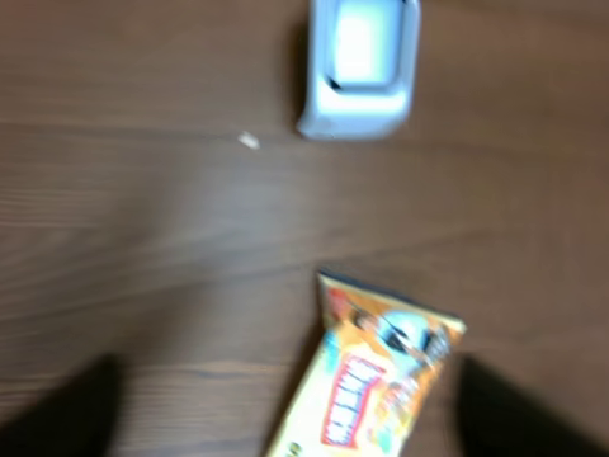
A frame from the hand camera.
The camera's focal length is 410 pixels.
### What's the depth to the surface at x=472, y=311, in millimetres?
~457 millimetres

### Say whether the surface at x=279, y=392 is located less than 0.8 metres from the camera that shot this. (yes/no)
yes

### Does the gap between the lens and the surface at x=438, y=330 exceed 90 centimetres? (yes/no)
no

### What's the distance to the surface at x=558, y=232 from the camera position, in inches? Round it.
~20 inches

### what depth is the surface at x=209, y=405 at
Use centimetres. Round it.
~37 centimetres

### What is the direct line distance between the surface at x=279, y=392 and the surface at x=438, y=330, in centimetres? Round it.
~16 centimetres

